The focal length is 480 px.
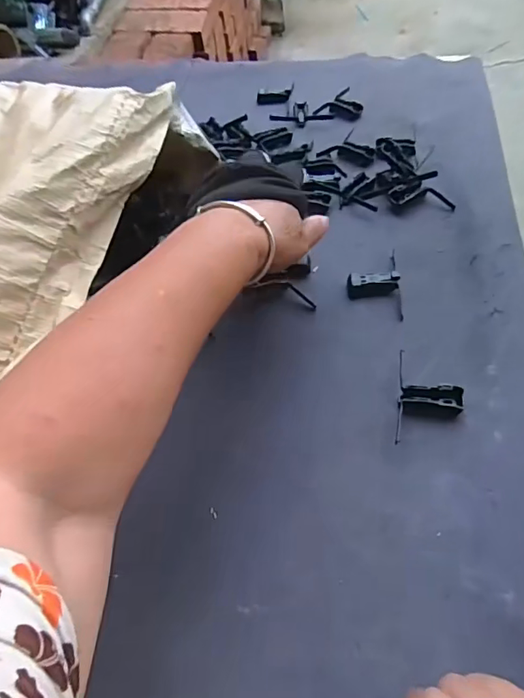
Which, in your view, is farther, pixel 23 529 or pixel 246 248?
pixel 246 248

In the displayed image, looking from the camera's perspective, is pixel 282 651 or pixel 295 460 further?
pixel 295 460

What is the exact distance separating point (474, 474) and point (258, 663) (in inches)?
7.48

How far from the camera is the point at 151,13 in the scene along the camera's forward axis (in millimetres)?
1234

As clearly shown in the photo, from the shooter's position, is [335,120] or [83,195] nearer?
[83,195]

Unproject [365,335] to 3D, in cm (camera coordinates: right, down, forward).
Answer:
(9.4, -1.1, 42.4)

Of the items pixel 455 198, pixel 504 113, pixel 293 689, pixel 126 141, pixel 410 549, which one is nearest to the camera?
pixel 293 689

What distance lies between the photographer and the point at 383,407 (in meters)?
0.38

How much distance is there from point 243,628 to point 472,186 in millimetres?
487

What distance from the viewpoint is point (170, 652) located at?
0.29 metres

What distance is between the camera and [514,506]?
0.31m

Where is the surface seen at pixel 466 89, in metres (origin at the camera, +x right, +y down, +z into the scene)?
(0.271, -0.339, 0.624)

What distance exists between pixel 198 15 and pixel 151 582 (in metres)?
1.32

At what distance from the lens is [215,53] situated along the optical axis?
1.27 meters

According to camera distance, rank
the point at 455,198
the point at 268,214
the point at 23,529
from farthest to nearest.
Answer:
the point at 455,198
the point at 268,214
the point at 23,529

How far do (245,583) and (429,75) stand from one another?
2.218ft

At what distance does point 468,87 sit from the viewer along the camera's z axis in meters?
0.63

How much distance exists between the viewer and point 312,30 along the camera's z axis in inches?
70.26

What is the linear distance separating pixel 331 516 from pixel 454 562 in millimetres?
85

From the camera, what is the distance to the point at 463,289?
1.401 feet

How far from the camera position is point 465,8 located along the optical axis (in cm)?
176.0

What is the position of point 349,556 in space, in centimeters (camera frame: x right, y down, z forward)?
(6.0, 14.1, 31.5)

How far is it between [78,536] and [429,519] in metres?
0.23
